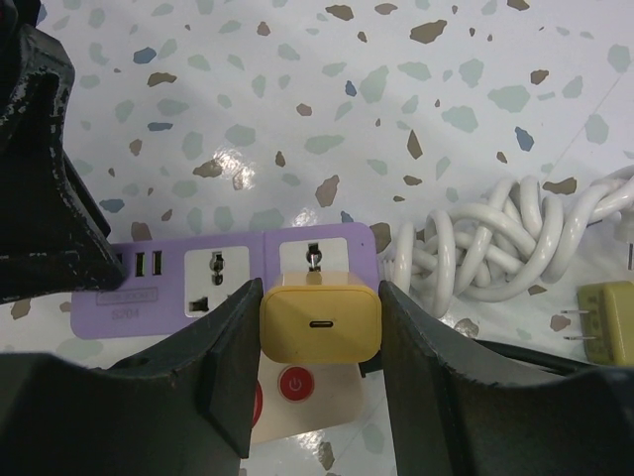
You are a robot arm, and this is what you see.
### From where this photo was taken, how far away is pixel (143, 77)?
approx. 25.5cm

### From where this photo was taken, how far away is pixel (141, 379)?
approx. 5.2cm

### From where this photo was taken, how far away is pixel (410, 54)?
approx. 24.5cm

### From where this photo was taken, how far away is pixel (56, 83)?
approx. 10.8cm

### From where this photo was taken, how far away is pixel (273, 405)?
approx. 18.4cm

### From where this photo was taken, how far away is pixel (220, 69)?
approx. 25.3cm

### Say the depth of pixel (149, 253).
approx. 20.1cm

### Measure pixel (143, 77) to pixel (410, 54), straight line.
approx. 17.5cm

